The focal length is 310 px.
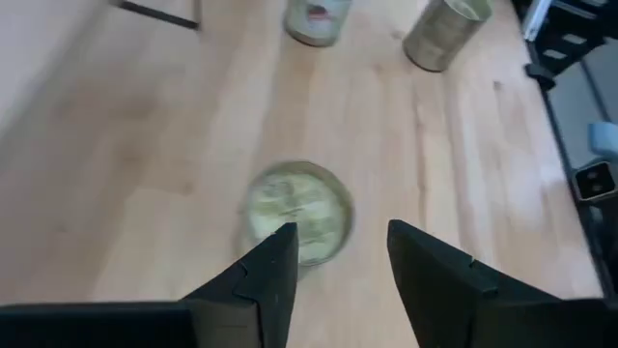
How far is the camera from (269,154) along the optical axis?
327 millimetres

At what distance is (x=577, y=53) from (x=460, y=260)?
90.6 centimetres

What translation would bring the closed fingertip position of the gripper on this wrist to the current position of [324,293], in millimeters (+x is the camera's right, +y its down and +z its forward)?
(2, 85, 170)

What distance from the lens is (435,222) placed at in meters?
0.343

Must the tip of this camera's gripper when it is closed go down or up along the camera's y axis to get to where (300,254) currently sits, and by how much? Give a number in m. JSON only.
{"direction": "down", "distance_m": 0.034}

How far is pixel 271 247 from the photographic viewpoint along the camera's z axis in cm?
8.3

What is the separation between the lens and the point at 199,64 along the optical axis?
0.355 meters

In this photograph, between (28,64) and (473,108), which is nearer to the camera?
(28,64)

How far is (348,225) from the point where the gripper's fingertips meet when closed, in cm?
12.2

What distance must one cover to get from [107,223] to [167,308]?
270 mm

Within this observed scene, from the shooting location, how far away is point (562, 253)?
0.371 meters

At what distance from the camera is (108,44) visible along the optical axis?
33.4cm

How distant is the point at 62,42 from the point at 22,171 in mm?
150

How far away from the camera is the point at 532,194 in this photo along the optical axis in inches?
15.78

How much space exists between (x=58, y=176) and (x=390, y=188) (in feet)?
1.033

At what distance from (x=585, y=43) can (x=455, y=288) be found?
2.962ft

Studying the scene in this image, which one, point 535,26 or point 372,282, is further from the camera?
point 535,26

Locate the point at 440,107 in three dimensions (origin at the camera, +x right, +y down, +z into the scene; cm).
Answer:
(17.8, -9.6, 42.9)

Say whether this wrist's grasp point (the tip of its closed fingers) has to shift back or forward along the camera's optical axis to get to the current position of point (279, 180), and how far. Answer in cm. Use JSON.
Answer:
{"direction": "forward", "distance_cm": 12.6}

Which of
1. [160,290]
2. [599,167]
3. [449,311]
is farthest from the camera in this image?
[599,167]

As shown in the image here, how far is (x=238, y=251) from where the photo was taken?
275 mm

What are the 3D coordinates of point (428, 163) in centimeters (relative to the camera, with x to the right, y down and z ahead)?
(14.1, -1.6, 37.8)

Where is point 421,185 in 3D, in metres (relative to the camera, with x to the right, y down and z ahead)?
(0.127, 0.009, 0.361)

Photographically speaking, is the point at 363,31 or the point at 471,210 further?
the point at 363,31

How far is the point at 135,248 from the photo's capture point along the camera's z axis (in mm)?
254

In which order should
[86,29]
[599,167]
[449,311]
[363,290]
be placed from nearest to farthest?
[449,311] → [363,290] → [86,29] → [599,167]

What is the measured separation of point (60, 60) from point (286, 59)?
9.36 inches
